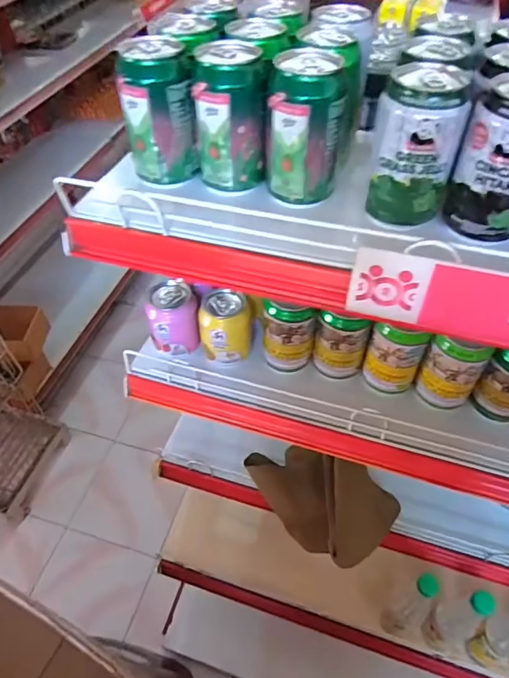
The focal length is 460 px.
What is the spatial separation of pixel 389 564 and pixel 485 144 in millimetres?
801

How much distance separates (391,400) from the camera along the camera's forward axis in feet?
1.94

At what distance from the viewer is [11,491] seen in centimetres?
134.9

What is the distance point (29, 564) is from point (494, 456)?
48.14 inches

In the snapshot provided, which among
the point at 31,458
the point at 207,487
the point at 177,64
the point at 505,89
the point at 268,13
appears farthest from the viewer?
the point at 31,458

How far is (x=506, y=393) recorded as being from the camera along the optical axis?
518mm

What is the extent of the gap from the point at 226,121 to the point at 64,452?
1.36 meters

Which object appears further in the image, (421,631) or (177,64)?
(421,631)

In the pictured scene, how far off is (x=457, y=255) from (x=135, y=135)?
0.29 meters

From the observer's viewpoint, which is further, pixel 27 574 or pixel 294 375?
pixel 27 574

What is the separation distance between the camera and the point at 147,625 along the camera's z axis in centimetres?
116.6

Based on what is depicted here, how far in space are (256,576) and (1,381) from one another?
814 mm

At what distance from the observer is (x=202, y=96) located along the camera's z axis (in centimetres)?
38.2

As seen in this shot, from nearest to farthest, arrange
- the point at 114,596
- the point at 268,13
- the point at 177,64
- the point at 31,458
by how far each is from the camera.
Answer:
the point at 177,64 → the point at 268,13 → the point at 114,596 → the point at 31,458

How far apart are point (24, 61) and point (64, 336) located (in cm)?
96.2

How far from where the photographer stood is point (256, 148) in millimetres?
415

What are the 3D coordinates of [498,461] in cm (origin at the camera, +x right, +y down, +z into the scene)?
(28.1, 14.1, 53.5)

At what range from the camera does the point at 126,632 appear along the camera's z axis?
1160mm

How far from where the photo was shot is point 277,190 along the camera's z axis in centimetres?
42.3

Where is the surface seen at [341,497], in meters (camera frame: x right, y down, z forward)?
(0.129, 0.235, 0.688)

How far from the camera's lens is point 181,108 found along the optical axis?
1.332 feet

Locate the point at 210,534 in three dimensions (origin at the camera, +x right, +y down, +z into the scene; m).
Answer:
(-0.088, 0.388, 0.923)

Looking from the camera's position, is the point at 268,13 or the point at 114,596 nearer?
the point at 268,13
